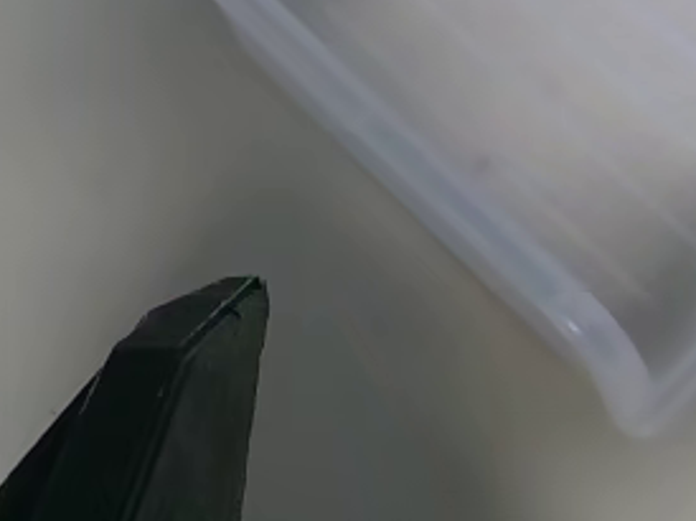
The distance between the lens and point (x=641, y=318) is 158 mm.
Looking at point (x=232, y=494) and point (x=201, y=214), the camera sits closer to point (x=232, y=494).
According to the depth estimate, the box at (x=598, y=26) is 176 mm from the camera.
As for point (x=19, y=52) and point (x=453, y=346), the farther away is point (x=19, y=52).
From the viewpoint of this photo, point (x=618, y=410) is 149 mm away.
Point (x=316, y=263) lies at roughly 170 mm from the camera.
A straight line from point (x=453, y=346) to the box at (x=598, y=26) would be 63 mm long.
